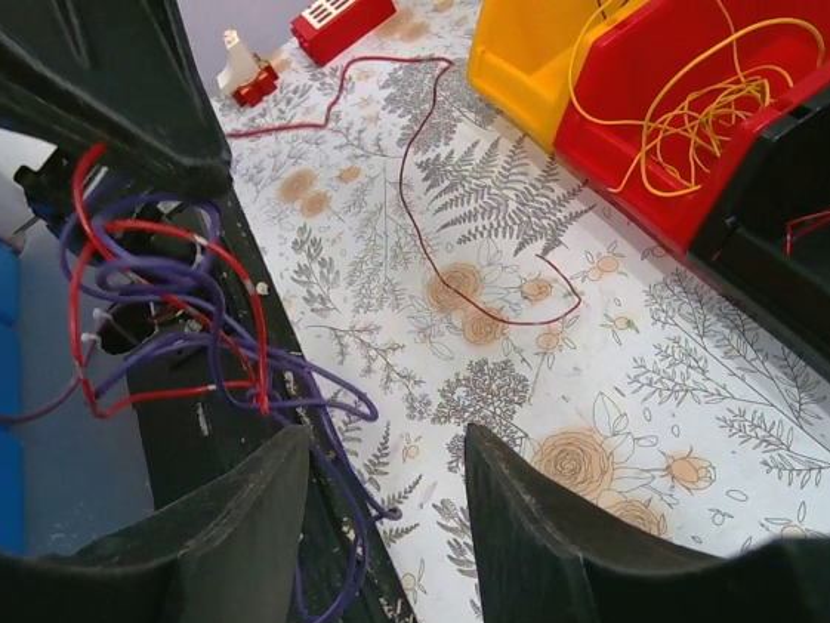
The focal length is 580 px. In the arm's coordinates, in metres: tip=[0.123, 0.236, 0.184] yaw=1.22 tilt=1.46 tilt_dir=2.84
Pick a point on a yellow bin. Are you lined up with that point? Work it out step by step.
Yellow bin: pixel (524, 43)
Going straight down, the gripper lands at: (537, 579)
Offset right in the picture ≈ 0.050 m, ignoring height (the point only appears left of the landing spot because of the viewpoint)
Offset up in the picture ≈ 0.377 m
Picture right, in the arm's axes = (cos(yaw), sin(yaw)) = (cos(1.22), sin(1.22)) = (0.344, 0.939)
Picture up, in the arm's axes = (-sin(yaw), cos(yaw)) = (-0.939, 0.344)
Move = offset right × picture right + offset up × picture up = 0.050 × (0.344, 0.939) + 0.377 × (-0.939, 0.344) = (-0.337, 0.177) m
Goal = tip + move = (0.123, 0.236) + (-0.337, 0.177) = (-0.214, 0.413) m
Distance to move = √((-0.337)² + 0.177²) = 0.381 m
Lined up (within 0.02 m)? 0.381 ≥ 0.02, so no
